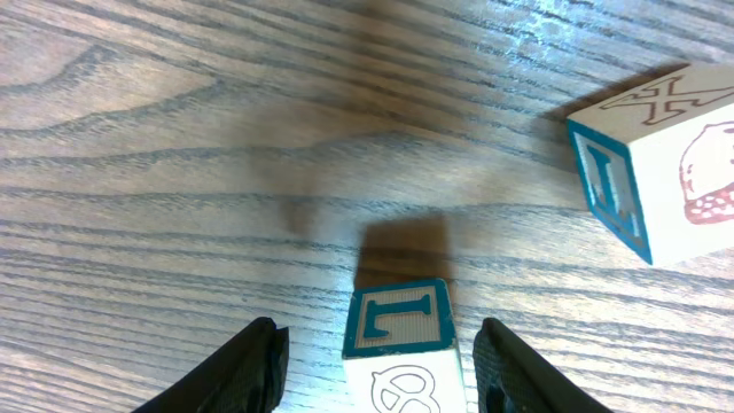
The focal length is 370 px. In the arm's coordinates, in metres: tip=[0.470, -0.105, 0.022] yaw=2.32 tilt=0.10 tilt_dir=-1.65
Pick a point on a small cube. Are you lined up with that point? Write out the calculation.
Small cube: at (401, 357)
Where the gripper would land: (364, 339)
Gap right in the picture ≈ 0.009 m
Gap up in the picture ≈ 0.002 m
Picture right, in the arm's axes = (cos(yaw), sin(yaw)) = (cos(2.32), sin(2.32)) = (-0.681, 0.732)
Picture up, in the arm's axes = (-sin(yaw), cos(yaw)) = (-0.732, -0.681)
Move = gap right × picture right + gap up × picture up = 0.009 × (-0.681, 0.732) + 0.002 × (-0.732, -0.681) = (-0.008, 0.005) m
New position = tip + move = (0.470, -0.105) + (-0.008, 0.005) = (0.462, -0.100) m
Length of the move = √((-0.008)² + 0.005²) = 0.009 m
Lined up (within 0.02 m)? 0.009 < 0.02, so yes
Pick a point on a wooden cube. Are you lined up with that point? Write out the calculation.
Wooden cube: at (650, 137)
Where the gripper would land: (364, 339)
Gap right in the picture ≈ 0.052 m
Gap up in the picture ≈ 0.054 m
Picture right, in the arm's axes = (cos(yaw), sin(yaw)) = (cos(2.32), sin(2.32)) = (-0.681, 0.732)
Picture up, in the arm's axes = (-sin(yaw), cos(yaw)) = (-0.732, -0.681)
Move = gap right × picture right + gap up × picture up = 0.052 × (-0.681, 0.732) + 0.054 × (-0.732, -0.681) = (-0.075, 0.001) m
New position = tip + move = (0.470, -0.105) + (-0.075, 0.001) = (0.395, -0.104) m
Length of the move = √((-0.075)² + 0.001²) = 0.075 m
Lined up (within 0.02 m)? 0.075 ≥ 0.02, so no
